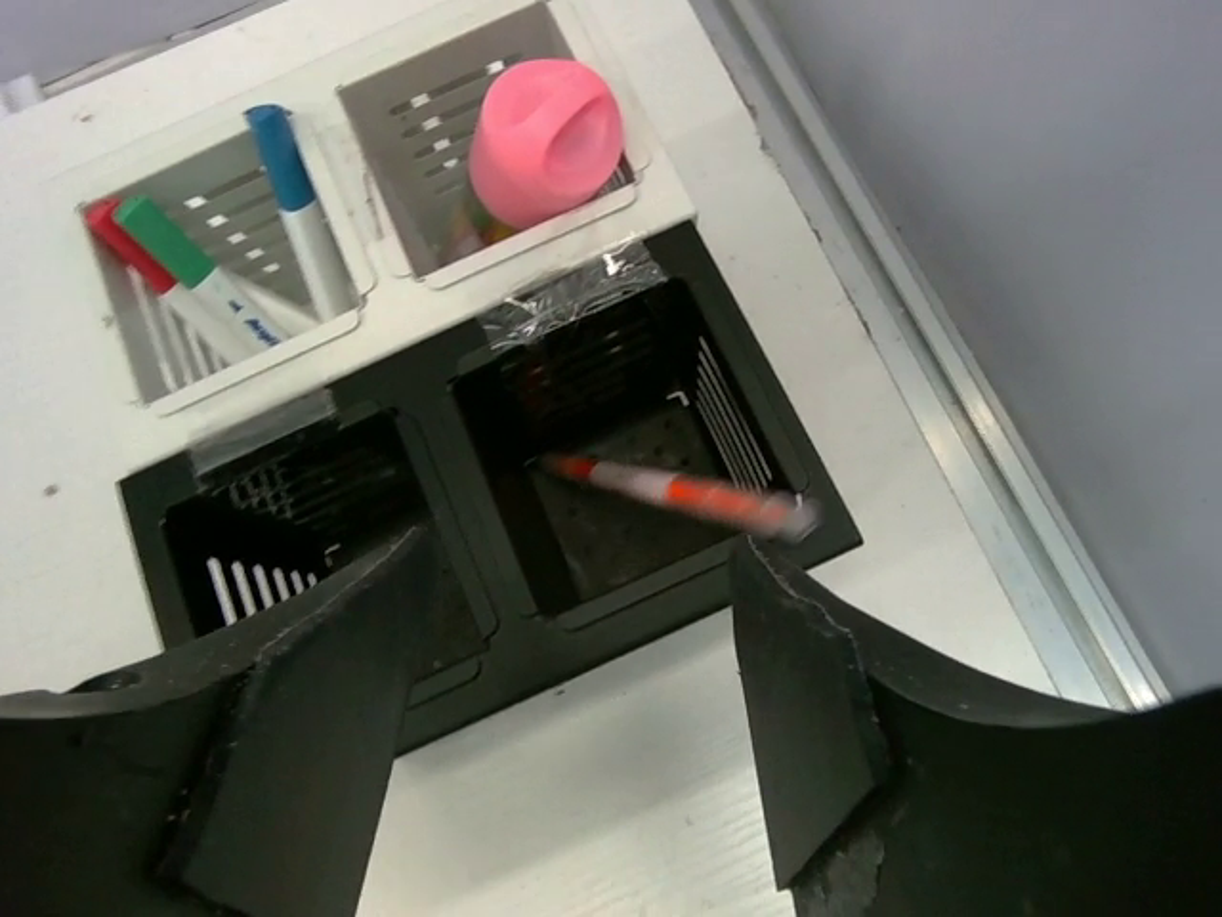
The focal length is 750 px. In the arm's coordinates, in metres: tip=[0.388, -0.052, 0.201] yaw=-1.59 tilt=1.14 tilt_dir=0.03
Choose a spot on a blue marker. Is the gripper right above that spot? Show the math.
Blue marker: pixel (325, 276)
Going straight down, the gripper lands at: (609, 579)
Offset right in the image ≈ -0.103 m
Offset up in the image ≈ 0.107 m
Image right, in the arm's axes = (cos(yaw), sin(yaw)) = (cos(-1.59), sin(-1.59)) = (-0.019, -1.000)
Image up, in the arm's axes = (-sin(yaw), cos(yaw)) = (1.000, -0.019)
Move = offset right * image right + offset up * image up = -0.103 * (-0.019, -1.000) + 0.107 * (1.000, -0.019) = (0.109, 0.101) m
New position = tip + move = (0.388, -0.052) + (0.109, 0.101) = (0.497, 0.049) m
Distance to move = sqrt(0.109^2 + 0.101^2) = 0.149 m
Lined up (within 0.02 m)? 0.149 >= 0.02, so no
